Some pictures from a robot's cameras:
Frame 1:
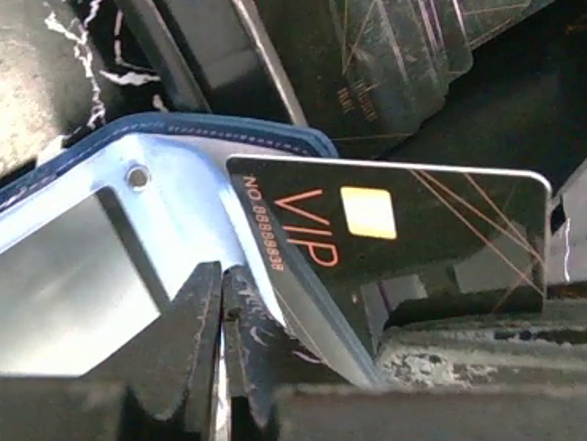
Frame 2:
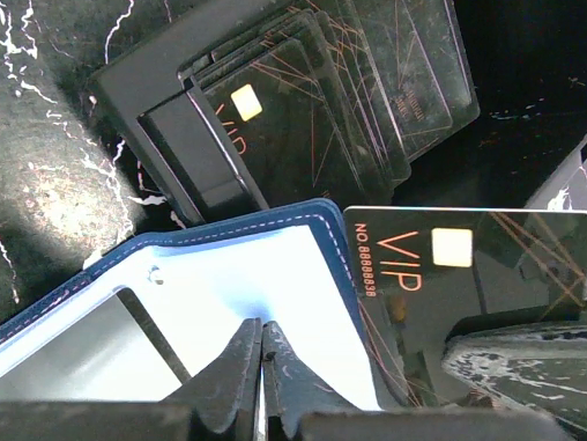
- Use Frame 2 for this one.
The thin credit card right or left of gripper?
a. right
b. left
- a
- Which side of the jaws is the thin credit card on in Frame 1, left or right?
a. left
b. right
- b
